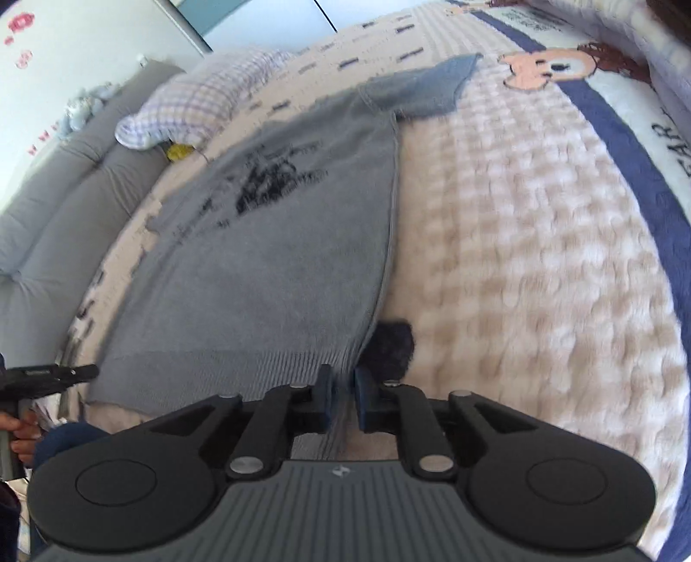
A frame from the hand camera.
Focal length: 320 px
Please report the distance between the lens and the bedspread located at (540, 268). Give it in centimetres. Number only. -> 14.3
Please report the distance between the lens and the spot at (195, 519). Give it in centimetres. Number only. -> 3.9
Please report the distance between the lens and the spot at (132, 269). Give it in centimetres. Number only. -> 49.0
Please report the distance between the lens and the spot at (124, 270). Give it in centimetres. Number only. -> 52.7
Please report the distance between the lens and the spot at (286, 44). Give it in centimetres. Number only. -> 141.9
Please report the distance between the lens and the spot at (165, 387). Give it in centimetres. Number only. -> 23.0
